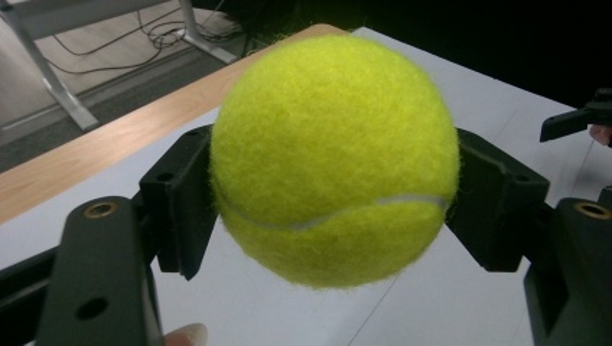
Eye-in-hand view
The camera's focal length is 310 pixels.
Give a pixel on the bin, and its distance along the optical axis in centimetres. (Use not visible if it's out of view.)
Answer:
not visible
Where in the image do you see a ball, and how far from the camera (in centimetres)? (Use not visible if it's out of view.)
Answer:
(332, 159), 6.9 centimeters
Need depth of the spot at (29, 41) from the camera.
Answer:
It's 131.1 centimeters away.
